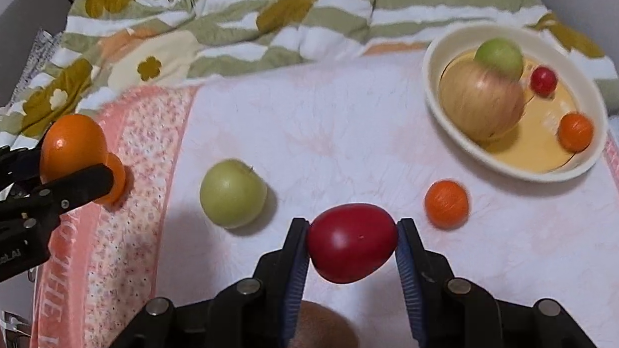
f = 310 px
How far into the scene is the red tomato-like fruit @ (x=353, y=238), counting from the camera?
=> It's 10.4 cm away.
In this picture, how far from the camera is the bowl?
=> About 30.5 cm from the camera.
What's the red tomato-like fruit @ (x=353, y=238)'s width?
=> 3.4 cm, roughly.
